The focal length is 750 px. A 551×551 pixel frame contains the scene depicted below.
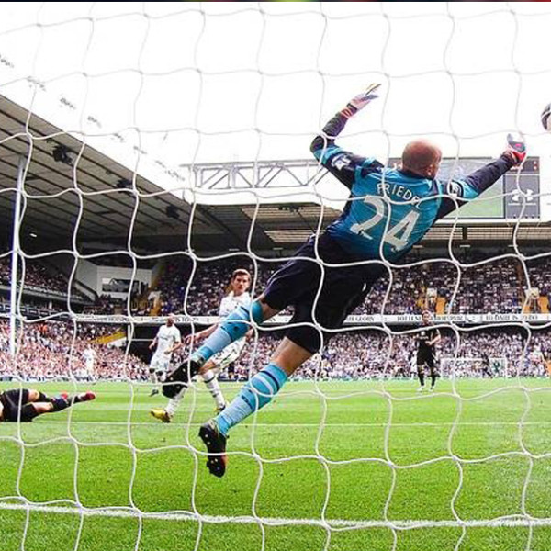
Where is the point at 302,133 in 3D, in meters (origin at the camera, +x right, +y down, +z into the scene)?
(0.12, -0.65, 3.43)

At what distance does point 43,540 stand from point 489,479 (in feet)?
7.75

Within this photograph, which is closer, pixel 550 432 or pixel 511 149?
pixel 511 149

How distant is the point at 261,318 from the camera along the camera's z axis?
353cm

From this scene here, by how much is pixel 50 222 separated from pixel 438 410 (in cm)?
1442

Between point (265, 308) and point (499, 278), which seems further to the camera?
point (499, 278)

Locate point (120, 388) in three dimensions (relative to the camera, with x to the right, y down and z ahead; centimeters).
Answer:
(-345, 253, 1683)

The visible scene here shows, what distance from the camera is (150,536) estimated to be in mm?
3102

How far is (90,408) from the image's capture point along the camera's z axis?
9.82 m

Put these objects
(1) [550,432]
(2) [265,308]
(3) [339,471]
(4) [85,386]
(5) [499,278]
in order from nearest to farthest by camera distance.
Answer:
1. (2) [265,308]
2. (3) [339,471]
3. (1) [550,432]
4. (4) [85,386]
5. (5) [499,278]

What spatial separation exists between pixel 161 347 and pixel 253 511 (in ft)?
28.0

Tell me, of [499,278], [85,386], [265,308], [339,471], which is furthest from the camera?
[499,278]

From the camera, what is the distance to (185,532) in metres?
3.17

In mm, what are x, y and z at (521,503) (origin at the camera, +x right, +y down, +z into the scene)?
(1144, 1063, 3514)

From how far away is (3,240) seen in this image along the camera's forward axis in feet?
87.0

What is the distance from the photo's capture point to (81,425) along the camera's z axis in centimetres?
736

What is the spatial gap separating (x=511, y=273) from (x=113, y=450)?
850 inches

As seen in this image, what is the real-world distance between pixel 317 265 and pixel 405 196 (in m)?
0.52

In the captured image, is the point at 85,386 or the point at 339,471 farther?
the point at 85,386

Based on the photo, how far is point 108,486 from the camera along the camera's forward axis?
4.07 metres

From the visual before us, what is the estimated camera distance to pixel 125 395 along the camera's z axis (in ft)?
44.2

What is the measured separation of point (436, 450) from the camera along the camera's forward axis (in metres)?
5.39

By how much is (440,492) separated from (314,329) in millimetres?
1152
